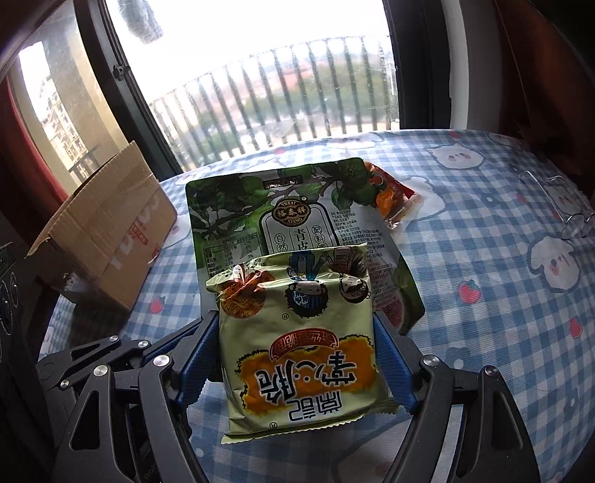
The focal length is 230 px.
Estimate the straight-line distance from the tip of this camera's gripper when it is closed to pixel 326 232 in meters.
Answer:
0.063

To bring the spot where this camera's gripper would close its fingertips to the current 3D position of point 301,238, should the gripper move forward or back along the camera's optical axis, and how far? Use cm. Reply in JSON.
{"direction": "forward", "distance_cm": 2.5}

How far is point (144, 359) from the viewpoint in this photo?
0.297 feet

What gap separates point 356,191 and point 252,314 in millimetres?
128

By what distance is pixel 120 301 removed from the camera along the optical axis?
0.219m

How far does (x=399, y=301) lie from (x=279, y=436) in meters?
0.132

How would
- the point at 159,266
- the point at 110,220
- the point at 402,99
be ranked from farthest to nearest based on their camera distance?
the point at 402,99, the point at 159,266, the point at 110,220

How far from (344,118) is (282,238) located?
0.561 meters

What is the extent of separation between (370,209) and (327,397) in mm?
141

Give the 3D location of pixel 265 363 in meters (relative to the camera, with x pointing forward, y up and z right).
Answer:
(0.094, -0.048, -0.014)

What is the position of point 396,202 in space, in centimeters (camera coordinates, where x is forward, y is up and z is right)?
(23.3, 5.9, 11.1)

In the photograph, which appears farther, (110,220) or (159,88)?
(159,88)

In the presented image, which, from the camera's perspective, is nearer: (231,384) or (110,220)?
(231,384)

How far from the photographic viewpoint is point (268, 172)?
167 mm

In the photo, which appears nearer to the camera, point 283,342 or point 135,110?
point 283,342

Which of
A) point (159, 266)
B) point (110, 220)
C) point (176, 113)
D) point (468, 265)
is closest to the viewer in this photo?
point (468, 265)

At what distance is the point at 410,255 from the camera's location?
7.73 inches

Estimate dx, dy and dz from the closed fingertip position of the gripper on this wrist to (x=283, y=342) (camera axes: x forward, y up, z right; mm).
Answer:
(-31, -3, -7)

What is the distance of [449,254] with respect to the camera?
0.605 feet

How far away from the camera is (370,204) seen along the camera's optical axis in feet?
0.579

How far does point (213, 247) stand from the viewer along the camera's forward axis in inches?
5.77

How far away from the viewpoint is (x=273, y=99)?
518mm

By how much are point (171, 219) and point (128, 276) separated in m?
0.125

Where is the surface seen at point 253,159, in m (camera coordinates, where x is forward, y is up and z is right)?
(0.408, 0.184, -0.083)

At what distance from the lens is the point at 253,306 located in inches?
4.05

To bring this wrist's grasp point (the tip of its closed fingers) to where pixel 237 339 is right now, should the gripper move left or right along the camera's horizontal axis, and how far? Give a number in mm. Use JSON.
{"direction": "left", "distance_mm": 28}

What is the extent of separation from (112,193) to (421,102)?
2.161 feet
